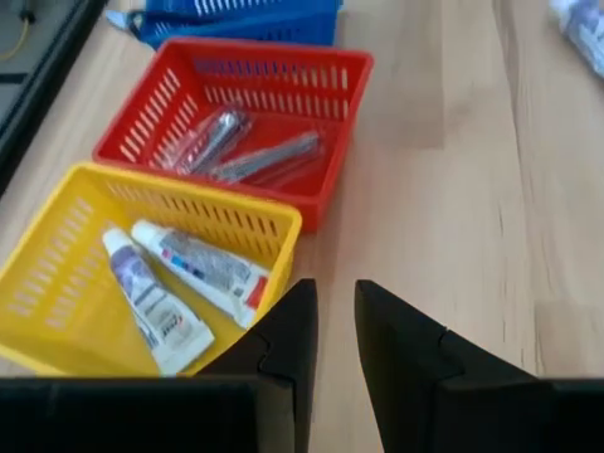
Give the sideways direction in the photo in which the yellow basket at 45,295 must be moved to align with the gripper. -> Right.
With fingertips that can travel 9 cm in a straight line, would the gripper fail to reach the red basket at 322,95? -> Yes.
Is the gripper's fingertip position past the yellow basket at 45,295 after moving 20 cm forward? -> Yes.
